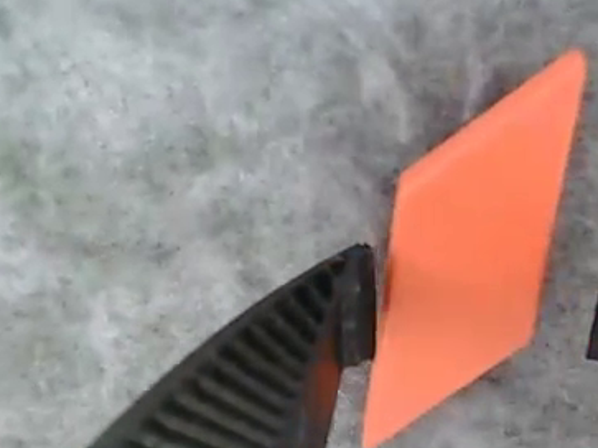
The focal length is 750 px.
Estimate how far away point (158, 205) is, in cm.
13.0
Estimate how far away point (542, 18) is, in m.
0.126
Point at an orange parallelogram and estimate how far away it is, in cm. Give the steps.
Pixel: (476, 203)
Opposite edges: (391, 233), (544, 264)
Apparent size = √((544 − 391)² + (264 − 233)²) = 156 px
Physical size ≈ 2.6 cm
Distance from the camera = focal length × physical size ÷ apparent size = 750 × 2.6 ÷ 156 = 12.5 cm
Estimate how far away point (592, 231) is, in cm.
13.4
